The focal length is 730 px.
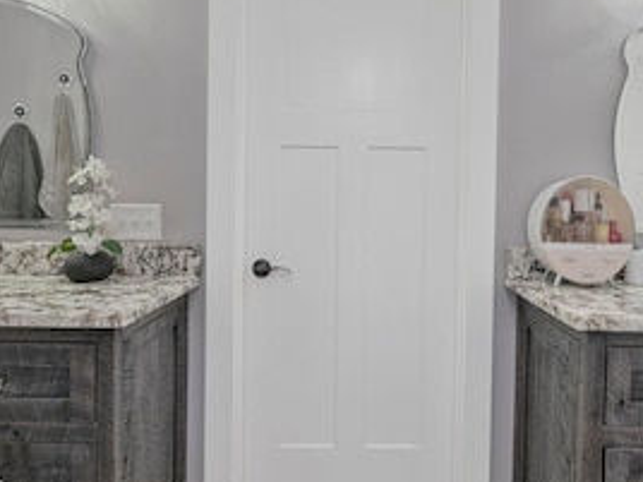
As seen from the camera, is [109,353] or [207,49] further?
[207,49]

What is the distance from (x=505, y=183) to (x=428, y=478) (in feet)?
3.71

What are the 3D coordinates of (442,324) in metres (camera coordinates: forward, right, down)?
(2.67, 0.45, 0.30)

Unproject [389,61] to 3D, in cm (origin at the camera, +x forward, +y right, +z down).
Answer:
(261, 25, -66)

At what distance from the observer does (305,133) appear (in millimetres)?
2651

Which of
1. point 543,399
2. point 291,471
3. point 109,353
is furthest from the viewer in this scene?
point 291,471

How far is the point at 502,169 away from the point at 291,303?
3.00 feet

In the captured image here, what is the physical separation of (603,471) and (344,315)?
1.11m

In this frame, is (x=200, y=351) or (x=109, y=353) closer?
(x=109, y=353)

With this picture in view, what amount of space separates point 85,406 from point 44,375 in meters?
0.13

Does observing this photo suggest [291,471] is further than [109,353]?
Yes

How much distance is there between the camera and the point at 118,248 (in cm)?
240

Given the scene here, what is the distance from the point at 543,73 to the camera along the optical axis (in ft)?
8.30

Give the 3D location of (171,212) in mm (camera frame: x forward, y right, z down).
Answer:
(2626, -530, -108)

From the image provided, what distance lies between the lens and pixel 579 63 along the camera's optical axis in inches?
99.2

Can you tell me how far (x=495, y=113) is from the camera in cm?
250

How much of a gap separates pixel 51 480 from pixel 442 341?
1.39m

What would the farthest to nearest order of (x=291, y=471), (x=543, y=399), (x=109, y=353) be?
(x=291, y=471)
(x=543, y=399)
(x=109, y=353)

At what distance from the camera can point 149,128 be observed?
8.56 ft

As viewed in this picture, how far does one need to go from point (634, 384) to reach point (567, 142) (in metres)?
1.02

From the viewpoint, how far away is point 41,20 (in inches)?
101

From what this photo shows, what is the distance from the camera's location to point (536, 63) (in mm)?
2528

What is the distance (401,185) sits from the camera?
266cm
